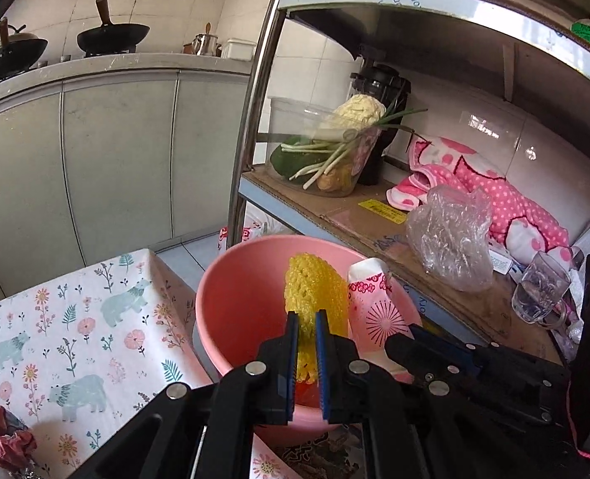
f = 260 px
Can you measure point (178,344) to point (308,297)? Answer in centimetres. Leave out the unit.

14.1

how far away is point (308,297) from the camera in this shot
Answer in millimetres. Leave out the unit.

133

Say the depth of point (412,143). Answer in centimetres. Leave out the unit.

55.5

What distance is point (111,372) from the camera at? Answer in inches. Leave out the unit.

6.2

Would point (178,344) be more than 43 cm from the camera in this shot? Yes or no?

no

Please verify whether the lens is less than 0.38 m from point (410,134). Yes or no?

no

